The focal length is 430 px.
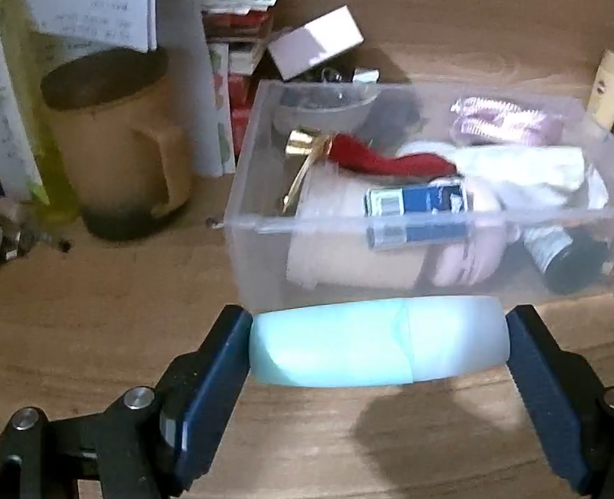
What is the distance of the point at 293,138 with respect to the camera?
0.23 m

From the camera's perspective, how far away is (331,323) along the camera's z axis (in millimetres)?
115

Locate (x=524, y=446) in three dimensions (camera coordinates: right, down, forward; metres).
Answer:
(0.097, 0.097, 0.170)

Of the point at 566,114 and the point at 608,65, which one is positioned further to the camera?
the point at 608,65

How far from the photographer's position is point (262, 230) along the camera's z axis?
0.589 feet

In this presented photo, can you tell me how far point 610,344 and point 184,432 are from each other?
0.781 ft

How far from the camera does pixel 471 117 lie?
0.806ft

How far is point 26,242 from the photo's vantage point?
276 mm

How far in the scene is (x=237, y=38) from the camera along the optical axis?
0.27 metres

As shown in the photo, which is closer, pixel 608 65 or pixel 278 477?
pixel 278 477

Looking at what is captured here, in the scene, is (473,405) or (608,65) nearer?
(473,405)

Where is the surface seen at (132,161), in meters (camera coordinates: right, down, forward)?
(-0.108, -0.050, 0.243)

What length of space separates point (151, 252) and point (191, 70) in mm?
129

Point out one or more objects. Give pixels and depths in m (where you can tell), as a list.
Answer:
- brown mug (122, 149): 0.234 m
- clear container (269, 240)
- pale blue bottle (378, 341): 0.111 m

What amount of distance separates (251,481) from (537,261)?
179 mm

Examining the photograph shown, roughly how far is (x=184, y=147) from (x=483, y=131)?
0.583 feet

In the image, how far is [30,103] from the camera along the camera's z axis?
239mm

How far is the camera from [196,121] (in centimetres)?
31.1
